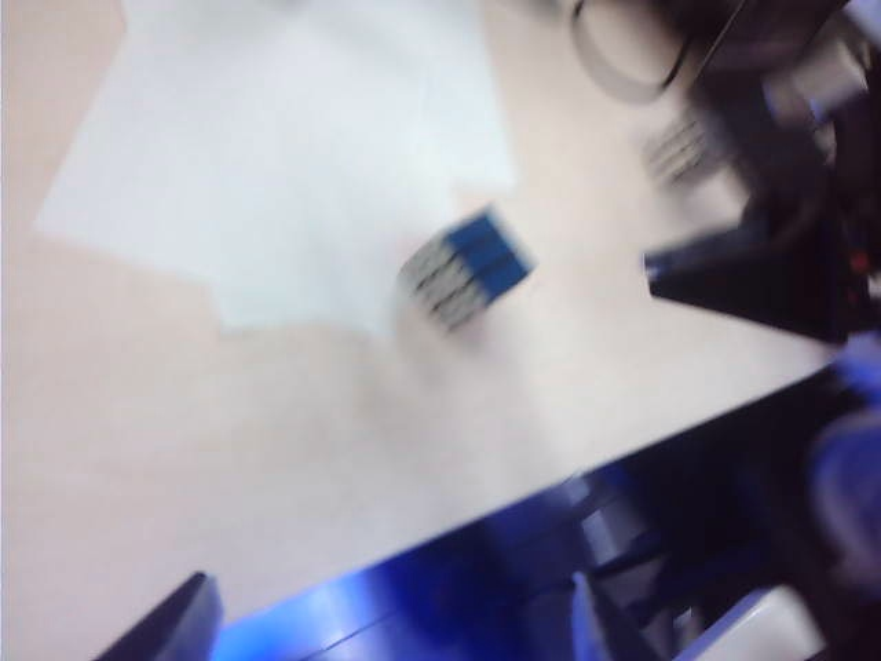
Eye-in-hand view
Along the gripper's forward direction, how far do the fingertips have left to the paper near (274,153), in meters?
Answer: The fingertips would draw level with the paper near (274,153) after a forward move of 0.369 m.
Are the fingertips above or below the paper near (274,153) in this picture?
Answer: The fingertips appear below the paper near (274,153) in the picture.
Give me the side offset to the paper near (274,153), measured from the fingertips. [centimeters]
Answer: The horizontal offset in the image from the tool tip to the paper near (274,153) is 11.6 cm left.
